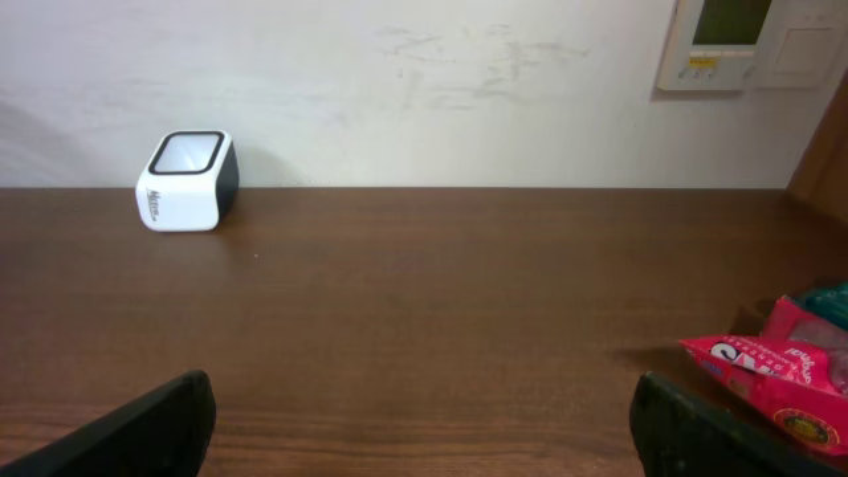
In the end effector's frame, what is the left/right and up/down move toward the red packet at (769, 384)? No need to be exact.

To line the gripper up with the red packet at (769, 384) in its own frame, it should move 22 cm to the right and 13 cm down.

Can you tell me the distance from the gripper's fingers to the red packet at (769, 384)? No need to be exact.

The separation between the fingertips and the red packet at (769, 384) measures 29 cm.

